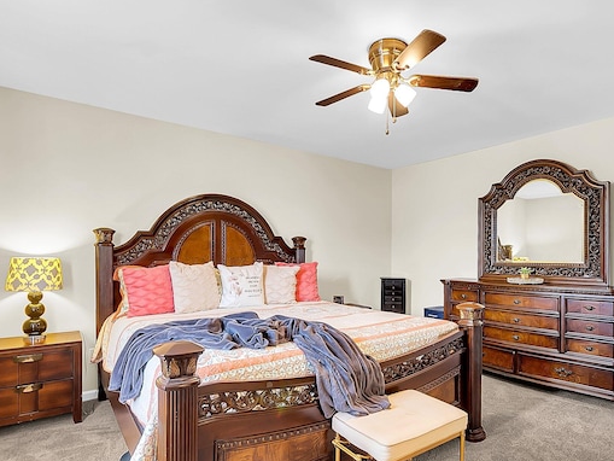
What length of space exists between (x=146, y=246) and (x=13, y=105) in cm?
151

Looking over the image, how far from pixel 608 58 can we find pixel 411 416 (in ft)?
8.52

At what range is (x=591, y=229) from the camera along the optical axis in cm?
368

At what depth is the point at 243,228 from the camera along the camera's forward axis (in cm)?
434

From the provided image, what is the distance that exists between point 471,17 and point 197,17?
4.92ft

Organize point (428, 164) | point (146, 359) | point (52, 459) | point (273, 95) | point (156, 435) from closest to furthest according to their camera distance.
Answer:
point (156, 435), point (146, 359), point (52, 459), point (273, 95), point (428, 164)

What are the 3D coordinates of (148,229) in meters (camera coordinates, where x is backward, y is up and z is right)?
(-3.91, 0.00, -1.51)

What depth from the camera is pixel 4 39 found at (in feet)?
8.41

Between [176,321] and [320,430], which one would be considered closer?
[320,430]

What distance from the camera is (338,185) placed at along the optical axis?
5.35 meters

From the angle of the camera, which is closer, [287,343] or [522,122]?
[287,343]

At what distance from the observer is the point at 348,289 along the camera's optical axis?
5.35 meters

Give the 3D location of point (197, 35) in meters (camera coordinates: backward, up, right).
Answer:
(-2.42, 1.16, -0.65)

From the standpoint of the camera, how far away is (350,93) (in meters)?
2.50

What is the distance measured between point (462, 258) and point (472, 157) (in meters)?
1.26

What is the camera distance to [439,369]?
103 inches

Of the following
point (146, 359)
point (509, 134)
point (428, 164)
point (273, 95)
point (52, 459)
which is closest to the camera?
point (146, 359)

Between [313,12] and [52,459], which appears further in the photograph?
[52,459]

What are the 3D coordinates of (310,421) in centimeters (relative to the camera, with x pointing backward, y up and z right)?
(-199, -96, 2)

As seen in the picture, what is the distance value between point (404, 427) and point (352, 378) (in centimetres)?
34

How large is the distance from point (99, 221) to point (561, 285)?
14.4 feet

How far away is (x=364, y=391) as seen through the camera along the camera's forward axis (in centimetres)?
209

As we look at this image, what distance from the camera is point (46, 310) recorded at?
3421mm
